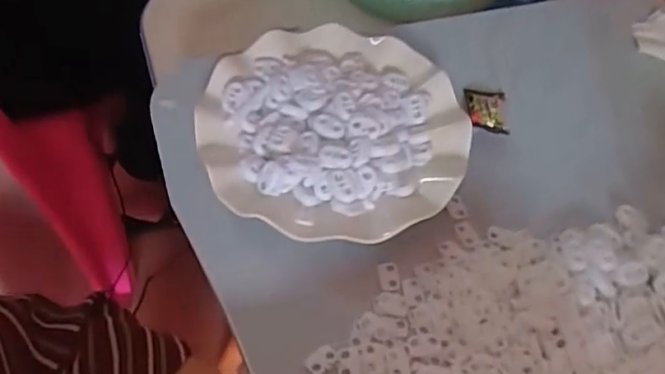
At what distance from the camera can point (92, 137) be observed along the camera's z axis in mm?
1009

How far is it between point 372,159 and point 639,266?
0.18 m

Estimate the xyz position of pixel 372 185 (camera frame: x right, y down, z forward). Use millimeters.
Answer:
(25, -1, 374)

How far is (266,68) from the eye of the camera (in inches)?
16.46

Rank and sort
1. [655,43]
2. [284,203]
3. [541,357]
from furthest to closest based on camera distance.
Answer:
[655,43] > [284,203] > [541,357]

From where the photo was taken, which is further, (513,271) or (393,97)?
(393,97)

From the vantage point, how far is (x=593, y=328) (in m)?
0.34

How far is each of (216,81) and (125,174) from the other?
2.333ft

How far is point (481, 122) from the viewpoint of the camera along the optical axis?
421 mm

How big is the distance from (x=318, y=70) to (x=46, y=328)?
0.23 meters

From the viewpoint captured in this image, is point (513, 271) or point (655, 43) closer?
point (513, 271)

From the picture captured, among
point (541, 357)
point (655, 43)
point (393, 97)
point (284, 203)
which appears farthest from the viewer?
point (655, 43)

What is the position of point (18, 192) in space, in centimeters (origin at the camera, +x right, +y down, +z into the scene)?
(-43.9, 0.7, 82.5)

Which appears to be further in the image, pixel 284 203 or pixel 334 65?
pixel 334 65

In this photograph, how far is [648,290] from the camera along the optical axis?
0.35 metres

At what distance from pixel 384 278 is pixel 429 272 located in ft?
0.09

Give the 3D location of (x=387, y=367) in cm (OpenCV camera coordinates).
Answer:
(3.0, 10.0, 32.7)

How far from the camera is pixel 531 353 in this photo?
330 mm

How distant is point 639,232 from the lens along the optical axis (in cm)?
38.1

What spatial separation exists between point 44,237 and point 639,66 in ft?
2.60

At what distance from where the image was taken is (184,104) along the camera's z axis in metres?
0.43

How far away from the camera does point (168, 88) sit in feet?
1.37

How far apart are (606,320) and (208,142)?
0.27m
